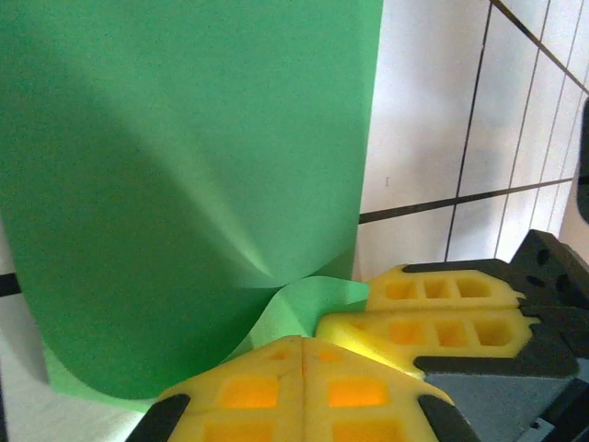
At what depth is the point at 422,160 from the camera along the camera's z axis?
161mm

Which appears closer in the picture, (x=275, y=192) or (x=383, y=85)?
(x=275, y=192)

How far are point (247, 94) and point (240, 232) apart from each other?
0.035m

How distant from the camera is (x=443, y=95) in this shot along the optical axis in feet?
0.528

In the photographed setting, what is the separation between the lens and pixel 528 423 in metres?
0.098

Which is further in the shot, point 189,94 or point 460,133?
point 460,133

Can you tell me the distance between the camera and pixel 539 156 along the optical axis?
0.315 metres

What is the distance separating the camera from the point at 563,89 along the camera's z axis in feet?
1.068

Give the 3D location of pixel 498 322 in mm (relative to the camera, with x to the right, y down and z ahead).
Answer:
(61, 30, 108)

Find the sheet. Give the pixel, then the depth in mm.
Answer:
[185, 184], 82 mm

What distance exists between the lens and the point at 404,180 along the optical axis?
153 millimetres

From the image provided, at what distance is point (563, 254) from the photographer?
133 millimetres

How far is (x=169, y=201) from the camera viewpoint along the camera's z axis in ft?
0.262

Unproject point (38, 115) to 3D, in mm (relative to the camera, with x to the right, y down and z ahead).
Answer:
(-42, -18, 60)

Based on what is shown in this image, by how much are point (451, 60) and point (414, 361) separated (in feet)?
0.428

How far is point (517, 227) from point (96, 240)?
1.112 feet

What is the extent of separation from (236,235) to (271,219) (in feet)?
0.040

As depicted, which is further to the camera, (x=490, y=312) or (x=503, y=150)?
(x=503, y=150)
